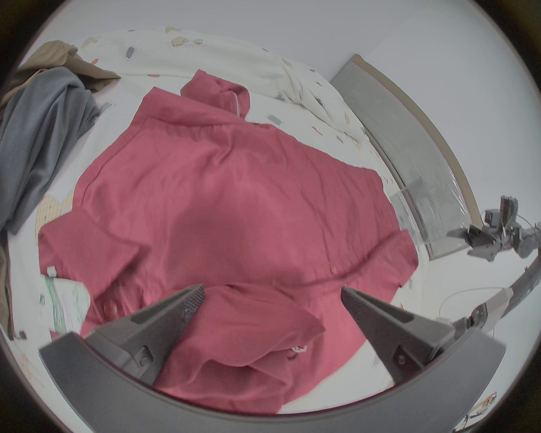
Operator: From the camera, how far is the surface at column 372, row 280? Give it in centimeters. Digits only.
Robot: 21.1
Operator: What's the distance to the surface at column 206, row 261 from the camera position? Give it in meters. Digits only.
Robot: 0.121
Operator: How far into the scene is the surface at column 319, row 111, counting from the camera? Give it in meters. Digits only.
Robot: 0.410
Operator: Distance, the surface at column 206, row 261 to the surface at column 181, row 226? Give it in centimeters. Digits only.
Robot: 4.0
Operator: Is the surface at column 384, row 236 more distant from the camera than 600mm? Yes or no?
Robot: No.
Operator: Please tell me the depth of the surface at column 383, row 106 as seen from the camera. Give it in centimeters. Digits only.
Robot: 65.5
